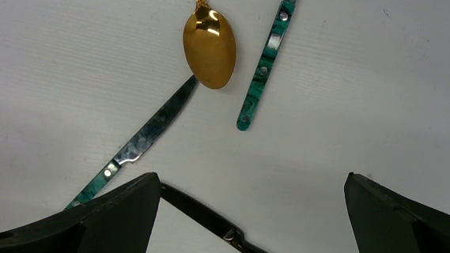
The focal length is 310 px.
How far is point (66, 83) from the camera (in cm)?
27.0
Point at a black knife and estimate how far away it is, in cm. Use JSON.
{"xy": [238, 241], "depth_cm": 31.9}
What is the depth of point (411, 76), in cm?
28.0
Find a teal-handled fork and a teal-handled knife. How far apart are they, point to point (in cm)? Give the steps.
Teal-handled fork: at (265, 66), depth ≈ 26.5 cm
Teal-handled knife: at (135, 146), depth ≈ 28.8 cm
Offset in the image plane ≈ 13.7 cm
Depth offset = 28.8 - 26.5 = 2.3 cm
Straight-line distance = √(offset in the image plane² + depth offset²) = √(13.7² + 2.3²) = 13.9 cm
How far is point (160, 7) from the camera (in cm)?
25.6
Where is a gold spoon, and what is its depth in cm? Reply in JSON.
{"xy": [209, 46], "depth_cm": 24.6}
